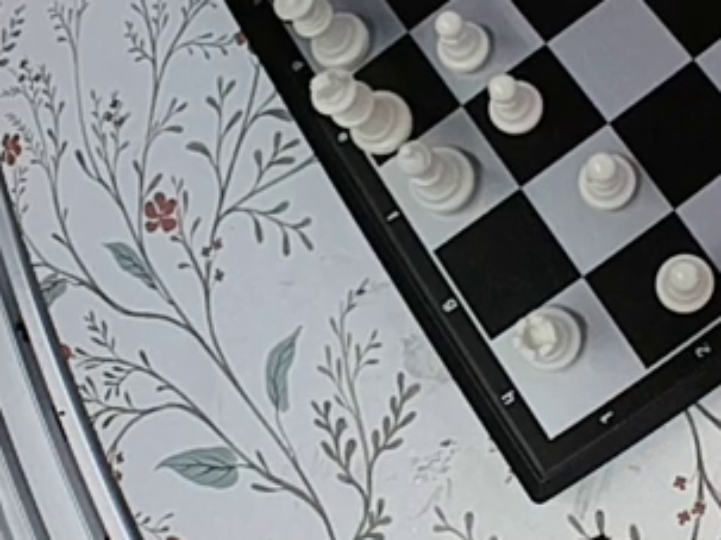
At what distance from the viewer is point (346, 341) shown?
0.262m

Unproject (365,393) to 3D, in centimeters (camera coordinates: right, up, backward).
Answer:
(0.1, -3.9, -25.7)

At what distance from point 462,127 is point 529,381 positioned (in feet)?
0.253

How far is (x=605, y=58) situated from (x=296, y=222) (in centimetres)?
11.5

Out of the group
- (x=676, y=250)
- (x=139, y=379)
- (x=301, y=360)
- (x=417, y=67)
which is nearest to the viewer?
(x=676, y=250)

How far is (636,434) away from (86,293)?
20.7cm

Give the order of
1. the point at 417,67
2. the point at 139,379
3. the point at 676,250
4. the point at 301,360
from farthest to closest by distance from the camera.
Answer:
1. the point at 139,379
2. the point at 301,360
3. the point at 417,67
4. the point at 676,250

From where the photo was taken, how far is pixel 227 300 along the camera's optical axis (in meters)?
0.280

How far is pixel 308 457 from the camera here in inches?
10.30

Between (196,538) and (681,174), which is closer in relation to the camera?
(681,174)

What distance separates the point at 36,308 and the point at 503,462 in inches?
7.64

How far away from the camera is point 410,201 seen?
240 mm

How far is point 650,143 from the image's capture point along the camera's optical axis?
216 mm

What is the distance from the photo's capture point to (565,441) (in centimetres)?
21.6

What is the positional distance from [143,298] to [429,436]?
11.8cm

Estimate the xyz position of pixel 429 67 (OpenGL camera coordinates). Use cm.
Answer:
(2.1, 6.2, -24.4)

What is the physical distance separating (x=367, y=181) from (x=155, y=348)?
0.104m

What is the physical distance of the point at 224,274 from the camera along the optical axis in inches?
11.09

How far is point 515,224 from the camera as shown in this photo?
0.228 m

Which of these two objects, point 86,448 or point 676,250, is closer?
point 676,250

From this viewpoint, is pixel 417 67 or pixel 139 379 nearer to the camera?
pixel 417 67

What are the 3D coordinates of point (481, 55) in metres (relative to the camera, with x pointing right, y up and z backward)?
(0.036, 0.064, -0.234)

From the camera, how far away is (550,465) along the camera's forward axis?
217mm
